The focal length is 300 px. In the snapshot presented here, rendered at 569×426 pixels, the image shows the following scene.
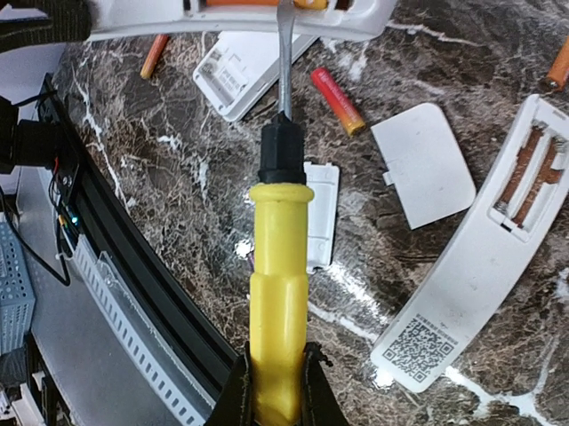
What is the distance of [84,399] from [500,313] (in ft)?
1.80

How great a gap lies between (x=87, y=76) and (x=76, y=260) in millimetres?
234

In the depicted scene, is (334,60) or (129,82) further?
(129,82)

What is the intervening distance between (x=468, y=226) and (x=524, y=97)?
0.252ft

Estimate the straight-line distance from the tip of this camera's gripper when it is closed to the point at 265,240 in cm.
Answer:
4.6

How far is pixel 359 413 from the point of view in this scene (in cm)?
15.5

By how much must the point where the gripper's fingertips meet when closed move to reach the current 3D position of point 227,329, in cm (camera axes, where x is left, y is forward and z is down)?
(3.5, 11.0, 3.0)

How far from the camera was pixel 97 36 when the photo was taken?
0.09 meters

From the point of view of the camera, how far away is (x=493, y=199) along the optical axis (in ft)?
0.34

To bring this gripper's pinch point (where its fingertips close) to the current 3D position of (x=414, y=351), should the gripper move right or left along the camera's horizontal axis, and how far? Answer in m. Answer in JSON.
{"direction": "right", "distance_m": 0.064}

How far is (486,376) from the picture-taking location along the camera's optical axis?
0.12 metres

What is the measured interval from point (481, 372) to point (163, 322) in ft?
0.78

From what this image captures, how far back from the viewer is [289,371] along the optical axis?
0.08m

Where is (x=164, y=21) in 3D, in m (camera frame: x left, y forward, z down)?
(0.038, 0.085, -0.066)

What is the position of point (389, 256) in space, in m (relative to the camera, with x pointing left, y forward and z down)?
(-0.058, 0.148, 0.022)

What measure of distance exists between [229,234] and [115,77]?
0.751ft

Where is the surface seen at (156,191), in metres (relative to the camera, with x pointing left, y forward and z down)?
(0.098, 0.236, -0.018)

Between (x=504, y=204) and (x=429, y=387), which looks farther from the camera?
(x=429, y=387)

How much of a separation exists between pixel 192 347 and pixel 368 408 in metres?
0.14

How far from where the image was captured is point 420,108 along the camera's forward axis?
12.9cm

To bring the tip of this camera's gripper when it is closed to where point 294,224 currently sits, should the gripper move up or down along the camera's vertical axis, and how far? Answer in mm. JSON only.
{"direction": "up", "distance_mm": 49}

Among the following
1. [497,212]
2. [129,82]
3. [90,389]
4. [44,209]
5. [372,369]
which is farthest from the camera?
[44,209]

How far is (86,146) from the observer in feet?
1.00

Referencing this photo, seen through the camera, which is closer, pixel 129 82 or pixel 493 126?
pixel 493 126

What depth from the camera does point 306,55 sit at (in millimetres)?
167

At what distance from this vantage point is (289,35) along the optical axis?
0.292 feet

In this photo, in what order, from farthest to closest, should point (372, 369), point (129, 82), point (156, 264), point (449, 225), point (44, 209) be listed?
point (44, 209) → point (129, 82) → point (156, 264) → point (372, 369) → point (449, 225)
